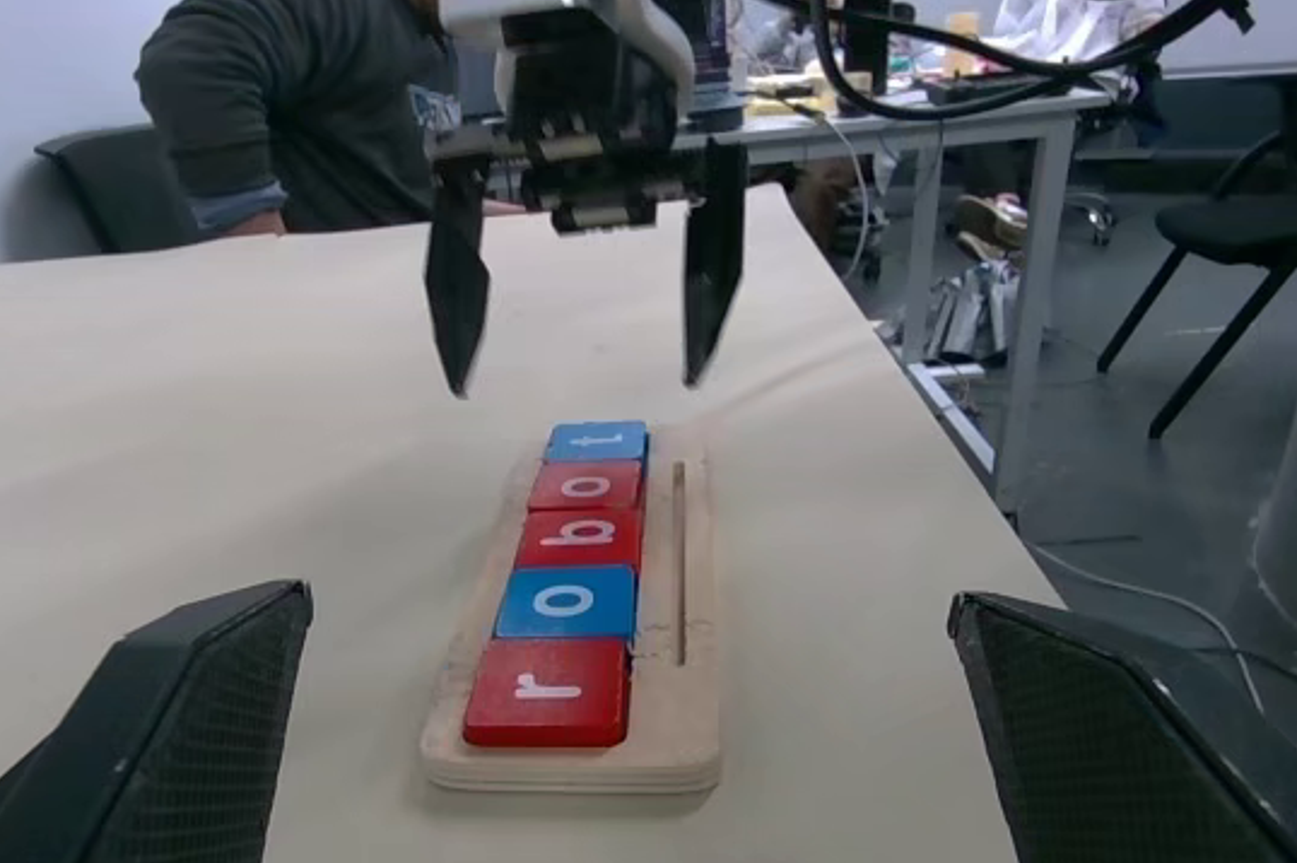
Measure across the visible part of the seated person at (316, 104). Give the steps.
Real size: about 29.8 cm
Edges: (143, 104), (411, 104)
Size in pixels = 411 - 143 = 268 px
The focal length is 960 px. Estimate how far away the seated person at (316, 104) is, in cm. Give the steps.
Depth = focal length * real size / size in pixels = 960 * 29.8 / 268 = 106.7 cm
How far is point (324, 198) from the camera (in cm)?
111.0
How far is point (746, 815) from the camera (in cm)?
17.7
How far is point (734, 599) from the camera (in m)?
0.242
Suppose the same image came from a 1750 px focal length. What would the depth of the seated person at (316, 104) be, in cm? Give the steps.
Depth = focal length * real size / size in pixels = 1750 * 29.8 / 268 = 194.6 cm
